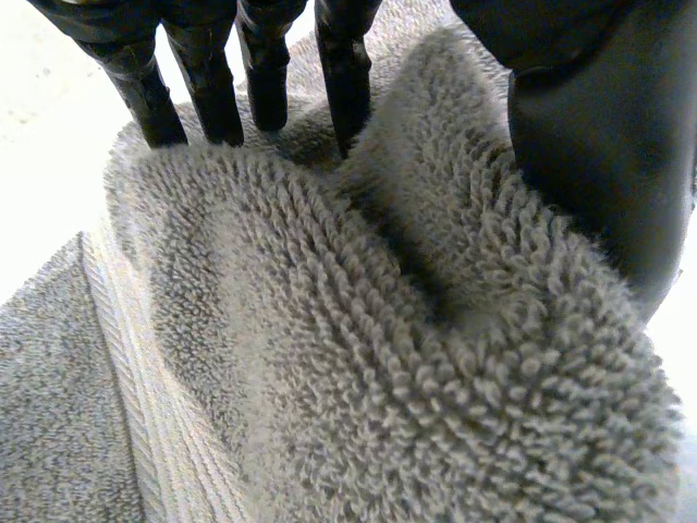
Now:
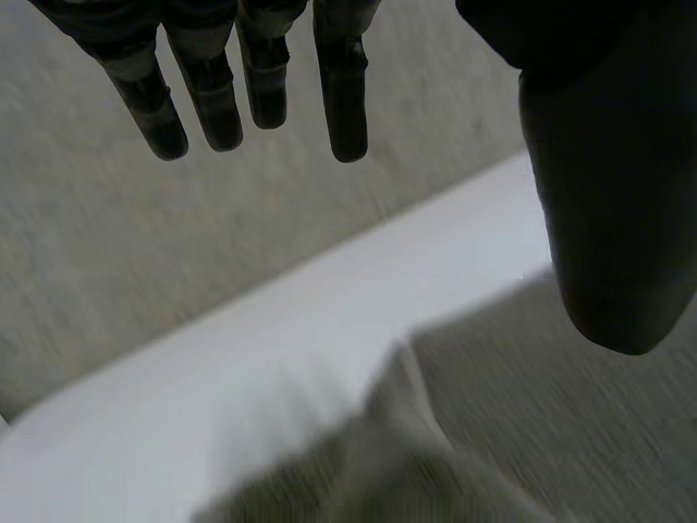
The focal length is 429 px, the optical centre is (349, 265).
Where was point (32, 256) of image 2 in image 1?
out of view
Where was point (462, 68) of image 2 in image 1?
out of view
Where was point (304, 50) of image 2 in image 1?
out of view
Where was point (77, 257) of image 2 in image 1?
out of view
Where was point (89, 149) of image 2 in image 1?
out of view
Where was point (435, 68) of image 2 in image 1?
out of view
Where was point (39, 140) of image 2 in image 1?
out of view
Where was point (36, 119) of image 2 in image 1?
out of view
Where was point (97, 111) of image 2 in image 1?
out of view
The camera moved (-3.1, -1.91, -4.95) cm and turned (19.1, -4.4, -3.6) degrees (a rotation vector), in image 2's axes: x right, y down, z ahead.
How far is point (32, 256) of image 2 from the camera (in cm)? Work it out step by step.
In image 1: out of view, so can't triangulate
Depth ≈ 54.8 cm
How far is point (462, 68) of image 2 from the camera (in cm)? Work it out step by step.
In image 1: out of view, so can't triangulate
Depth ≈ 74.4 cm
